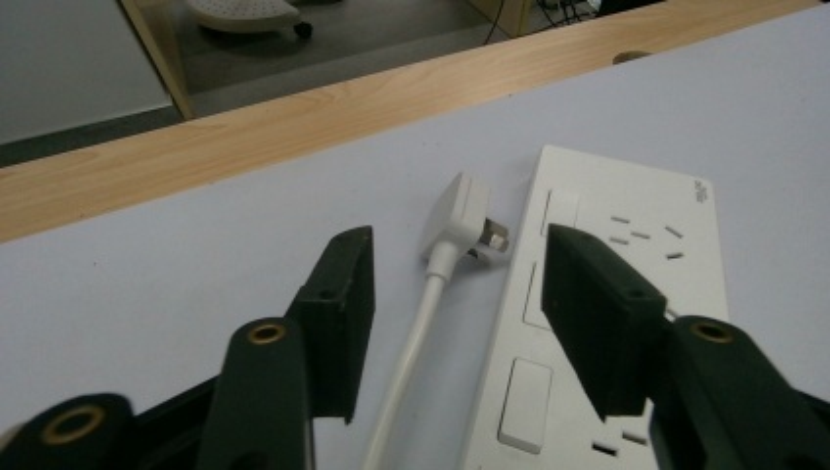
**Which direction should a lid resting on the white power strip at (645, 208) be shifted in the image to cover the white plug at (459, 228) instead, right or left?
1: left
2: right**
1: left

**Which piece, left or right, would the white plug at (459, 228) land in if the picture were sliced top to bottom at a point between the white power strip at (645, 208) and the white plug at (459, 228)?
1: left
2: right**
1: left

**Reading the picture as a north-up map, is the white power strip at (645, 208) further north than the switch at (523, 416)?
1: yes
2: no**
1: yes

